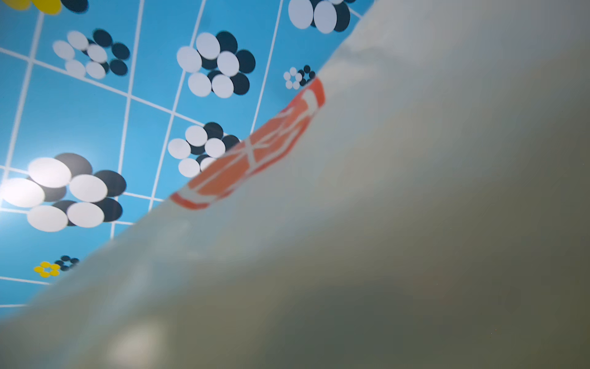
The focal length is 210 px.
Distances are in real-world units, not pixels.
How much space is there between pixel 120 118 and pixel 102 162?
0.253ft

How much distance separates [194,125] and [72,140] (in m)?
0.169

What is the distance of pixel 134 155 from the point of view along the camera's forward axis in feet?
1.147

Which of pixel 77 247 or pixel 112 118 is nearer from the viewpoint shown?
pixel 112 118

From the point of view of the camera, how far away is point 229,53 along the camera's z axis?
0.351 metres

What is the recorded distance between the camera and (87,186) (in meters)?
0.342

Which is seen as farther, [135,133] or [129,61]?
[135,133]

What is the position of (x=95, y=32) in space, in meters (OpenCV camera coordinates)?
(-0.301, -0.192, 0.286)

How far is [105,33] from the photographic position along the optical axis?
290mm

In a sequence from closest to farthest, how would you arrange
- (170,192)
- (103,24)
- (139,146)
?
(103,24) < (139,146) < (170,192)

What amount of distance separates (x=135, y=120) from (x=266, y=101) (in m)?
0.218

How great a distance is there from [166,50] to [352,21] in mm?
335

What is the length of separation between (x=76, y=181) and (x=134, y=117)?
136 millimetres

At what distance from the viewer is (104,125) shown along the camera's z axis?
0.323 meters

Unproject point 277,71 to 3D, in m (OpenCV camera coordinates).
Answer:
(-0.064, -0.191, 0.387)

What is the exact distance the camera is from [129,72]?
0.313 m

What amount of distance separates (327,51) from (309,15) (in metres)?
0.065

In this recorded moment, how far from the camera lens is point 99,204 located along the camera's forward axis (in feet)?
1.170

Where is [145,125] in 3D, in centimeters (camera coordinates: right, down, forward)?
(-27.6, -8.5, 34.1)

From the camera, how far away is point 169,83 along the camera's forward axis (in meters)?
0.334

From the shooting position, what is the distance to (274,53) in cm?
37.5

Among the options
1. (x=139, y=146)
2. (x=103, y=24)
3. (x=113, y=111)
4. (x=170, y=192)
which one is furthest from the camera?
(x=170, y=192)
